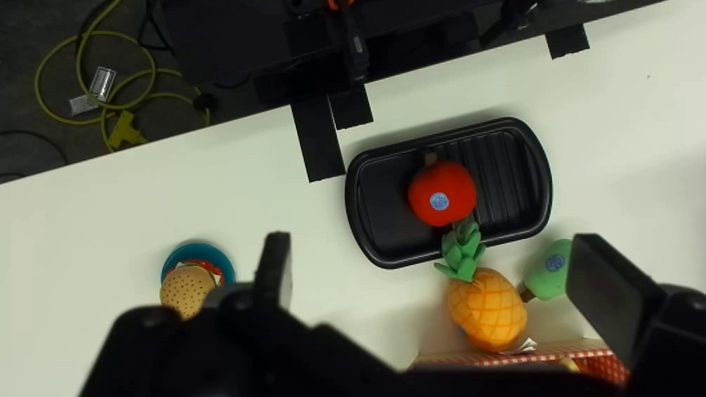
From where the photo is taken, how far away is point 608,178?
2.233ft

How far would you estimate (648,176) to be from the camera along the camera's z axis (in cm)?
68.2

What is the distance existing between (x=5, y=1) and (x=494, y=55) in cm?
147.7

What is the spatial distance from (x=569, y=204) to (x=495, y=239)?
113 millimetres

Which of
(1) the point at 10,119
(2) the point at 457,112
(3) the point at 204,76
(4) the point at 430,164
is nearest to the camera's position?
(3) the point at 204,76

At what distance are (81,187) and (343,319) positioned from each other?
0.388 meters

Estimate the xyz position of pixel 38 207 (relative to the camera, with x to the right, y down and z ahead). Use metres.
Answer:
(-0.417, 0.012, 0.666)

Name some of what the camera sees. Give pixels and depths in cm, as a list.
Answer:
- green plush (548, 271): 64.3 cm
- plush pineapple (487, 310): 61.0 cm
- white counter (51, 204): 66.6 cm

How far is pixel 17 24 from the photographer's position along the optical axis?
1445mm

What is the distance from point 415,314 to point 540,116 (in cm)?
30.4

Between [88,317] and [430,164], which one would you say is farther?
[88,317]

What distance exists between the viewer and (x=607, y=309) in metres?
0.141

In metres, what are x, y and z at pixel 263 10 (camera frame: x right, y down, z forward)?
(-0.102, -0.212, 0.572)

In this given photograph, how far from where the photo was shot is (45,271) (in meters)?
0.675

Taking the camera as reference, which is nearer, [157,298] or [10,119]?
[157,298]

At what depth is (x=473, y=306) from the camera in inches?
24.23

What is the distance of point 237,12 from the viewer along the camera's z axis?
57.2 centimetres

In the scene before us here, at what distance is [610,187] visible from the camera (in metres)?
0.682
